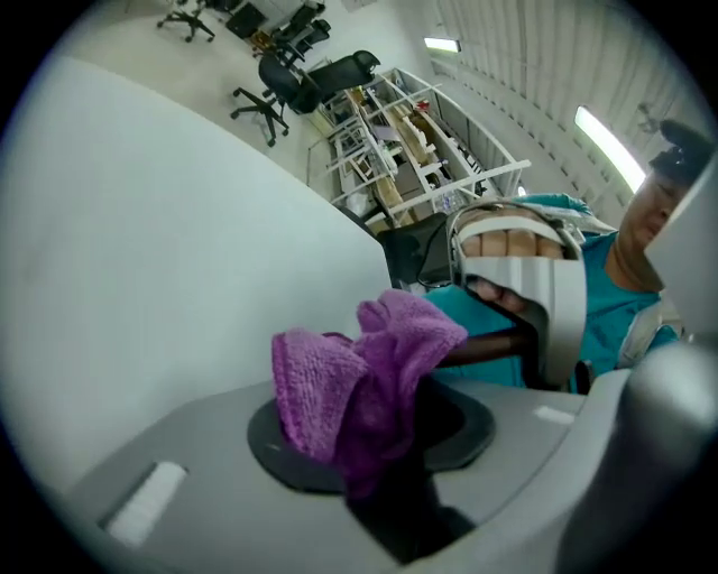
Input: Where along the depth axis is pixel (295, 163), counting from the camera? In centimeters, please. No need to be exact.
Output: 141 centimeters
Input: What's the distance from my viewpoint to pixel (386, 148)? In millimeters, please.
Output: 1504 millimeters
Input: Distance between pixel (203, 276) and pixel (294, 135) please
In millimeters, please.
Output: 2353 millimeters
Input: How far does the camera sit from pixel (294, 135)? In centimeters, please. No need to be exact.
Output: 152 centimeters
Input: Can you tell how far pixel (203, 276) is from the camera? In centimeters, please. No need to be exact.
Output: 9 centimeters
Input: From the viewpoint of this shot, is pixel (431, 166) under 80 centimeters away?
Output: nope
